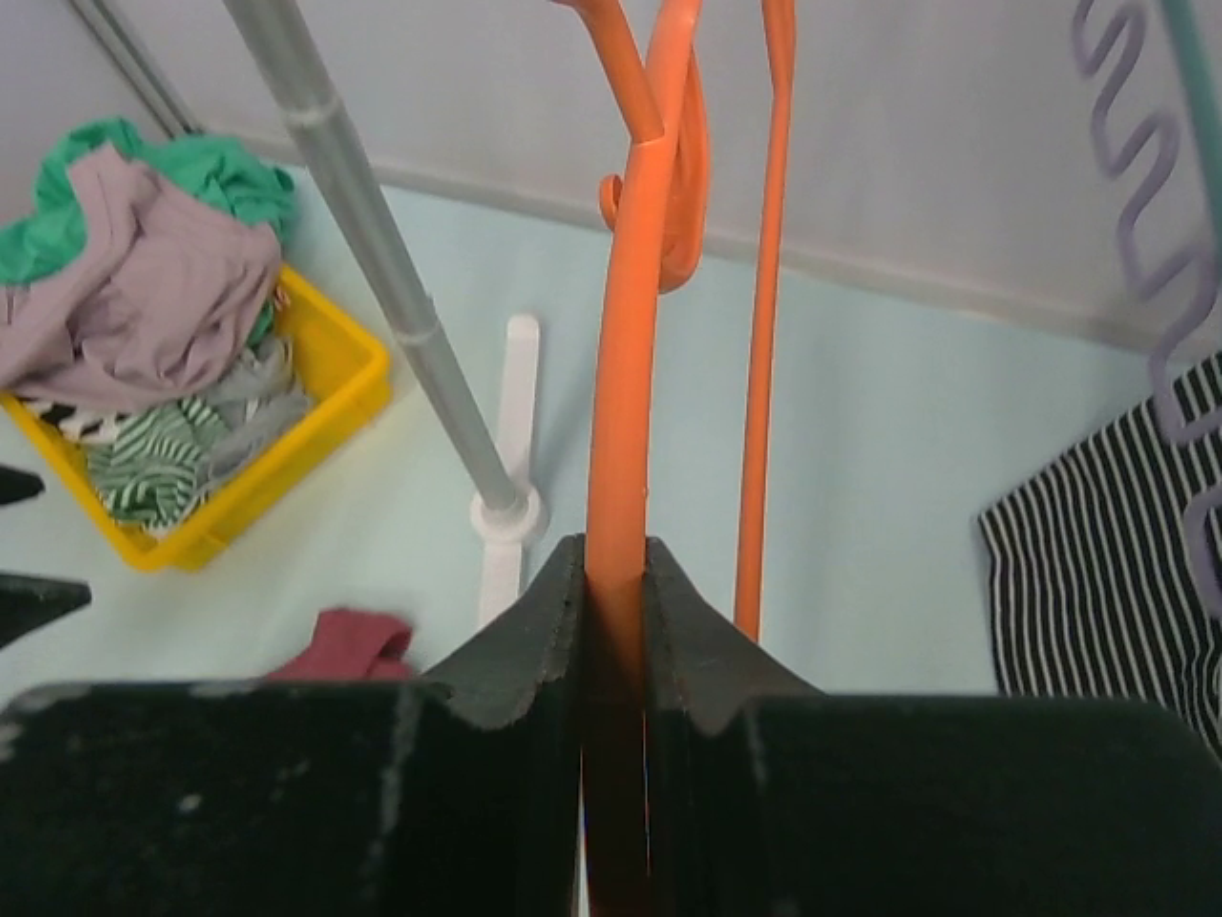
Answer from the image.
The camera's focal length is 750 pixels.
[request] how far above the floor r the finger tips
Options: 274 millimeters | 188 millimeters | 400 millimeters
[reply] 400 millimeters
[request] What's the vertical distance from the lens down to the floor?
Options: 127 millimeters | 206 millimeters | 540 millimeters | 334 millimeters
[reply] 540 millimeters
